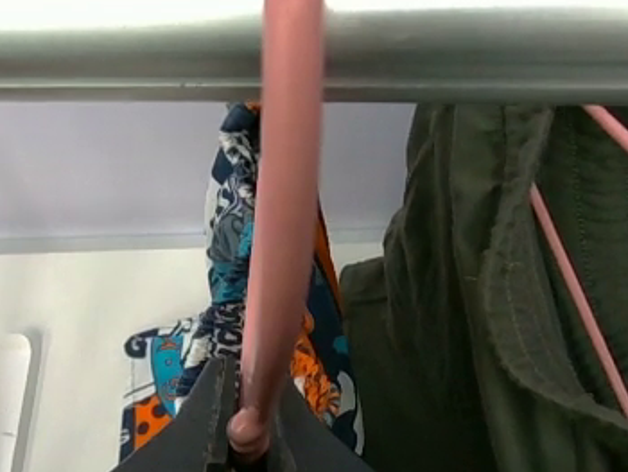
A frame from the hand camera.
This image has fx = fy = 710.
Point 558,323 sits 27.5 centimeters from the camera.
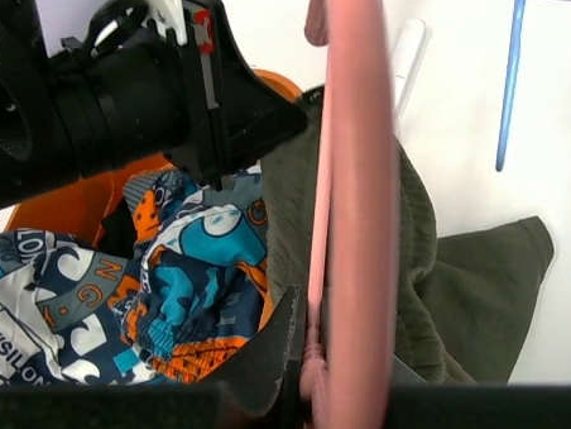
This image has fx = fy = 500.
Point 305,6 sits 76.4 centimeters from the camera.
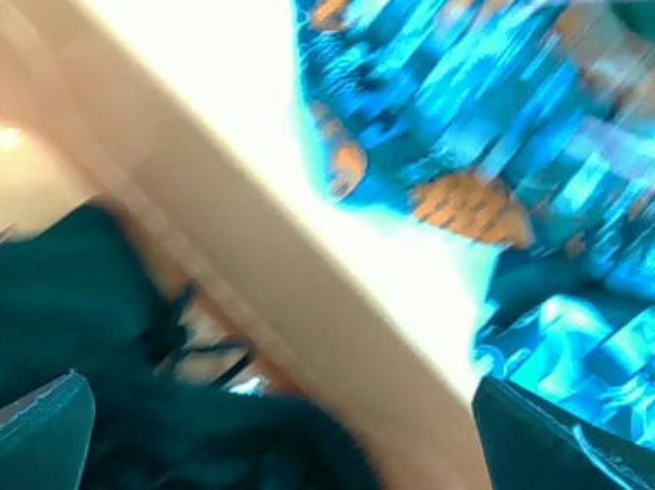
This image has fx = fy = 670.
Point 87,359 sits 28.5 centimeters from the camera.
